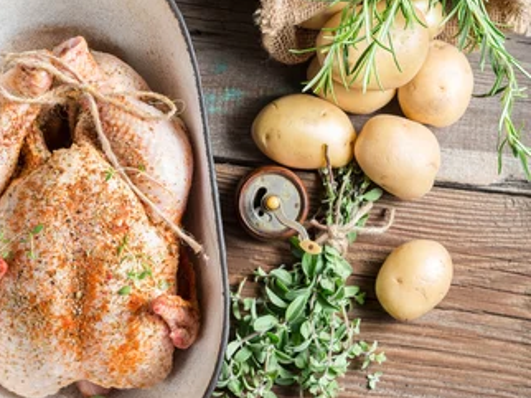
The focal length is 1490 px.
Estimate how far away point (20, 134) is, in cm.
102.7
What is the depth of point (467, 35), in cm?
109.7
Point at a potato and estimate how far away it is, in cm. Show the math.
Position in the image: (383, 60)
Opposite edges: (317, 53), (426, 53)
Apparent size = 426 − 317 = 109 px
Actual size ≈ 7.6 cm
Distance from the camera = focal length × actual size ÷ apparent size = 1490 × 7.6 ÷ 109 = 103.9 cm
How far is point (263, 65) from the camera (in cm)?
113.1
